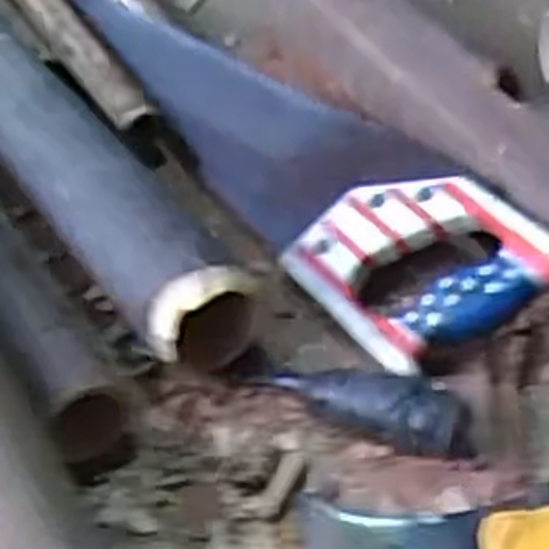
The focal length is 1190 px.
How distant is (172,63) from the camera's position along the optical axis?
841 millimetres

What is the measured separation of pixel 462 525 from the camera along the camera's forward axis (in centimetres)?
57.8

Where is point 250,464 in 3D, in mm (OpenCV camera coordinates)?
(-12, 98, 615)

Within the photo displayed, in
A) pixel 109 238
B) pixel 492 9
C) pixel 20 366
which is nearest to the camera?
pixel 20 366

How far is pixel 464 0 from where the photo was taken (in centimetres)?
95.2

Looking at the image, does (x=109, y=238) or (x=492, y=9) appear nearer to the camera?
(x=109, y=238)

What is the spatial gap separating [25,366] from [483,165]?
29.1 cm

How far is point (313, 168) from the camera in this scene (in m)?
0.736

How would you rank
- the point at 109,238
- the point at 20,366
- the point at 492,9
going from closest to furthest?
the point at 20,366 → the point at 109,238 → the point at 492,9

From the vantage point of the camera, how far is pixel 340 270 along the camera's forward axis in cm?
69.1

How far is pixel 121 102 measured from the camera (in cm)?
79.1

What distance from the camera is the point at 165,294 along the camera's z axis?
0.623 m

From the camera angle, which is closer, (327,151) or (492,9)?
(327,151)

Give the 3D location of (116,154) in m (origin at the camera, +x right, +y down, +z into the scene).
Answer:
(-0.096, -0.073, 0.726)

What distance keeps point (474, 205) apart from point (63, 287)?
250 millimetres

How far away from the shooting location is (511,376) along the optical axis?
0.658 m

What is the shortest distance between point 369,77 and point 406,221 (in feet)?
0.419

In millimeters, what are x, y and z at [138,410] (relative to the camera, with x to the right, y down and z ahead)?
(-74, 74, 649)

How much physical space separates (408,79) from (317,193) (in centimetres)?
9.7

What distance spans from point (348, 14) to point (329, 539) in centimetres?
37.4

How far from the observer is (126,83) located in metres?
0.809

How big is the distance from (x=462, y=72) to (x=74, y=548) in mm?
394

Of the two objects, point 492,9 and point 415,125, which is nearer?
point 415,125
